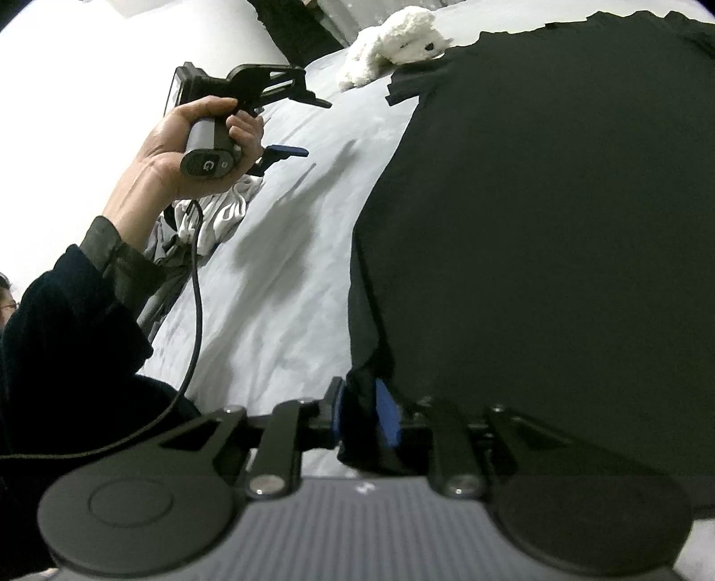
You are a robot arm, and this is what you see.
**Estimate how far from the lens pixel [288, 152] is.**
Looks like 14.5 in.

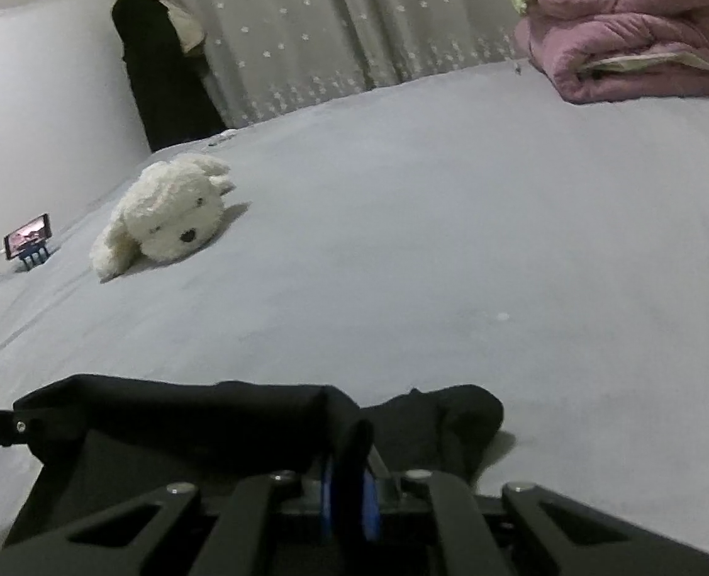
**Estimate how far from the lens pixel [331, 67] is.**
Looks like 89.1 in.

